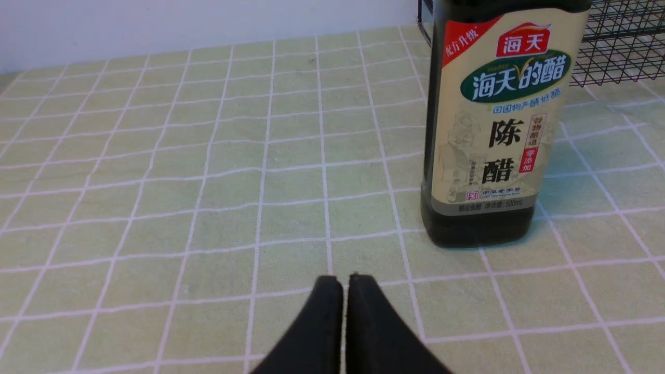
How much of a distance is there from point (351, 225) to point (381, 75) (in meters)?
0.206

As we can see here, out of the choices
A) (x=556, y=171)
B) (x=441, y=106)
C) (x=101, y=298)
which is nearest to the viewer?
(x=441, y=106)

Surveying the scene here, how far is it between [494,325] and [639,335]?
75 mm

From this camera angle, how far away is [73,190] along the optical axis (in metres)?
0.361

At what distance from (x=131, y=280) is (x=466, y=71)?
230mm

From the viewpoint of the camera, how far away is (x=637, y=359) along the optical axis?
240mm

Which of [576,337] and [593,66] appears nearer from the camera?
[576,337]

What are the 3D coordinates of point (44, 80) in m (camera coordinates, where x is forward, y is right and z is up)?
(0.504, -0.310, 0.120)

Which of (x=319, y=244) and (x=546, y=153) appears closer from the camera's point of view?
(x=546, y=153)

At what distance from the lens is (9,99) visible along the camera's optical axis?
0.479 metres

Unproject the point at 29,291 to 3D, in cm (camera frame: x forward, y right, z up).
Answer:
(29.0, -18.7, -6.1)

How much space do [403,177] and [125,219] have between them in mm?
203

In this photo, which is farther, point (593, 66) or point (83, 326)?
point (593, 66)

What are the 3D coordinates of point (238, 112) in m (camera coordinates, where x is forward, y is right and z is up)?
(0.432, -0.088, 0.074)

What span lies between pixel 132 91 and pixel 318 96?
191 mm

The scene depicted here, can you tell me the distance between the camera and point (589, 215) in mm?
314

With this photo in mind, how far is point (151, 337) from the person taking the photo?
26.3cm

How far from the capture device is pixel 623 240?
11.69 inches

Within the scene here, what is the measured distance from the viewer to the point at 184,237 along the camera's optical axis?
0.318 metres

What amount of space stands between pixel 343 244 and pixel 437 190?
0.075m

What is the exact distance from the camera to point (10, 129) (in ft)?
1.418

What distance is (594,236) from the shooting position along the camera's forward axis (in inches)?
11.85

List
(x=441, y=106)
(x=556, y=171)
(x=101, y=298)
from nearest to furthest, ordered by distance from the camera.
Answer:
(x=441, y=106) < (x=101, y=298) < (x=556, y=171)
